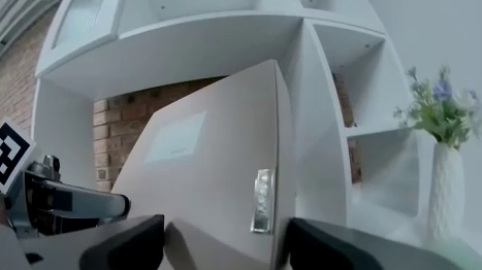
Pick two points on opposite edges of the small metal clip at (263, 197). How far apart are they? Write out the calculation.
Real span ≈ 3.2 cm
Endpoints: (260, 233), (266, 168)
Apparent span = √((266 - 260)² + (233 - 168)²) = 65 px
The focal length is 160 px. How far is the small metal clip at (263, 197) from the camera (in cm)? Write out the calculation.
Depth = focal length · real span / apparent span = 160 · 3.2 / 65 = 7.9 cm
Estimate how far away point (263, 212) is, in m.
0.069
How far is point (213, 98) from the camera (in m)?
0.129
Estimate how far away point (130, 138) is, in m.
0.552
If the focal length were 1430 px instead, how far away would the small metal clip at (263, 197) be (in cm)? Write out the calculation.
Depth = focal length · real span / apparent span = 1430 · 3.2 / 65 = 70.4 cm
